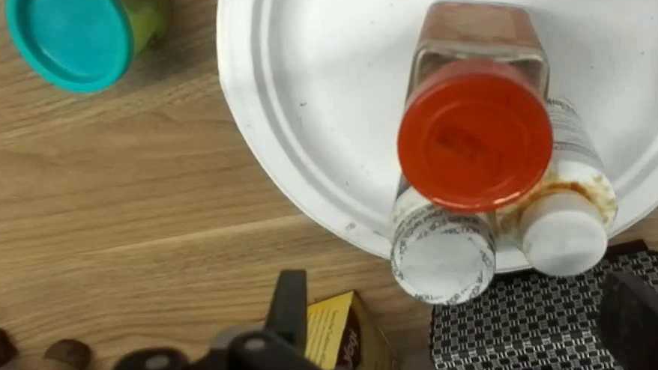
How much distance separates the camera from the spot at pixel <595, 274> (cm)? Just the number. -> 25.9
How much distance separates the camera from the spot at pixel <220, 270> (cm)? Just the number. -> 34.4
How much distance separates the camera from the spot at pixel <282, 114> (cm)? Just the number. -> 27.5
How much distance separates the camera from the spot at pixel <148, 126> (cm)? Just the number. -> 30.4
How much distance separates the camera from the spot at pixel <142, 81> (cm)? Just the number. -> 29.1
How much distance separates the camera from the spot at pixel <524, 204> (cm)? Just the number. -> 19.2
